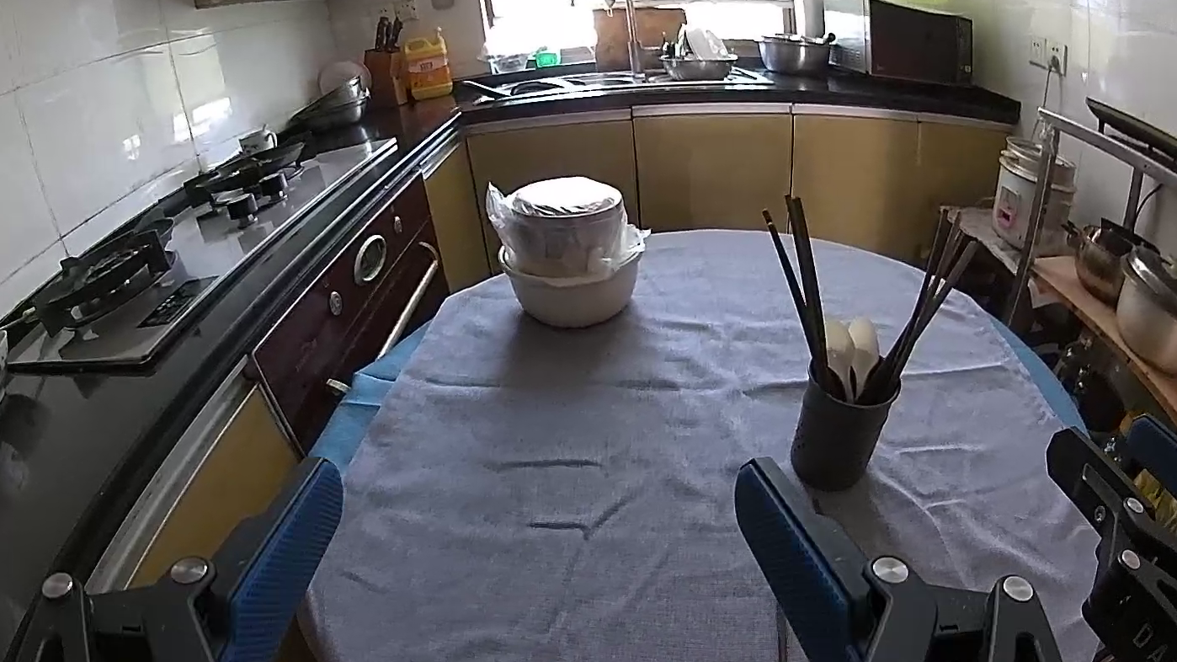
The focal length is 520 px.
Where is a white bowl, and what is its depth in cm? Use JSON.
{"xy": [561, 302], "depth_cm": 61.1}
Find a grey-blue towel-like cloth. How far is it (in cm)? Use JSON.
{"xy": [542, 614], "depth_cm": 33.7}
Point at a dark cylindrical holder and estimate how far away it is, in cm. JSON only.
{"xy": [837, 435], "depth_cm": 35.0}
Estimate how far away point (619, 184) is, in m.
1.297
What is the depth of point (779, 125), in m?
1.164
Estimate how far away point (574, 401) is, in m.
0.535
